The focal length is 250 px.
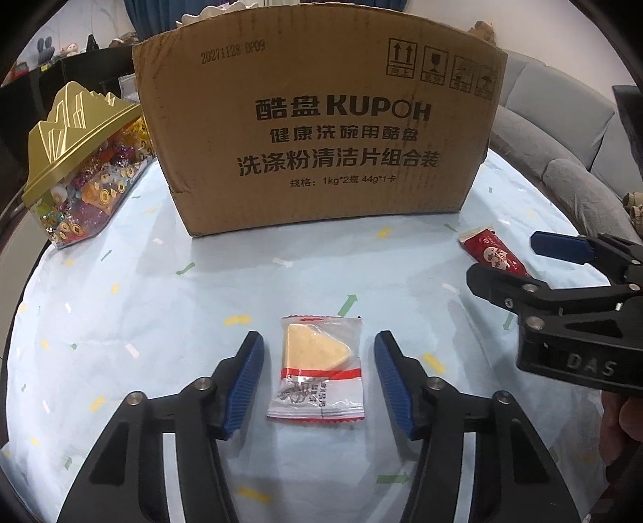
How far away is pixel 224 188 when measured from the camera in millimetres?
145

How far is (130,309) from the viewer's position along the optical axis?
0.14 m

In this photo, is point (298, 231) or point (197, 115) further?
point (298, 231)

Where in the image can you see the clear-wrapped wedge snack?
(318, 372)

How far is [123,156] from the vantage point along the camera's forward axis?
223 millimetres

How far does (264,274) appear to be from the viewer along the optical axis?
6.05 inches

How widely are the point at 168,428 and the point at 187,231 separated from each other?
0.14 meters

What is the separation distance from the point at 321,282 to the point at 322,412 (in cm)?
7.8

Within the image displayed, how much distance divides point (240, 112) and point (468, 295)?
0.18m

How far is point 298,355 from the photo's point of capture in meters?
0.11

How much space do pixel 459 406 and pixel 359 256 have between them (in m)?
0.12

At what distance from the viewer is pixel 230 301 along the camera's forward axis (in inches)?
5.58

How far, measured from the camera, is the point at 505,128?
59.7cm

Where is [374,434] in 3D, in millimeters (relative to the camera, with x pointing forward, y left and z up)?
(95, -26, -75)

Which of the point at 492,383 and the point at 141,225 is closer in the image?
the point at 492,383

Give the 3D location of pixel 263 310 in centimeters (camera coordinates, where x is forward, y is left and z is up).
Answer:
(13.8, 3.2, -2.1)

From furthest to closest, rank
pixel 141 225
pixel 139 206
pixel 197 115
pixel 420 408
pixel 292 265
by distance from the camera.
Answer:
pixel 139 206
pixel 141 225
pixel 292 265
pixel 197 115
pixel 420 408

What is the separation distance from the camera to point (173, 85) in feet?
0.28
